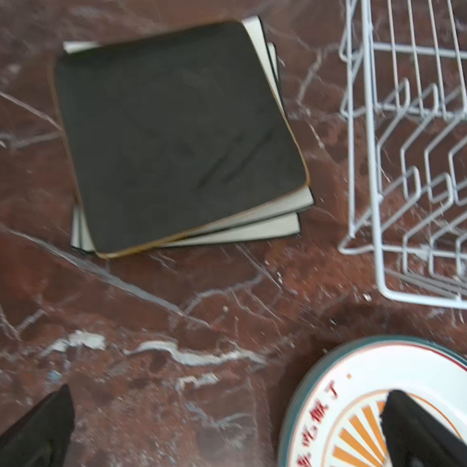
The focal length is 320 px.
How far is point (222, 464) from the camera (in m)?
0.266
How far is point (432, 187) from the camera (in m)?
0.346
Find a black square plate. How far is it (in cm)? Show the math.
Pixel: (177, 139)
Edge pixels: (67, 152), (289, 124)
Size in pixels = sqrt((289 - 67)**2 + (152 - 124)**2) = 224 px
Real size ~ 20.9 cm
Depth = focal length * real size / size in pixels = 320 * 20.9 / 224 = 29.9 cm
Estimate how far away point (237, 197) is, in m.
0.290
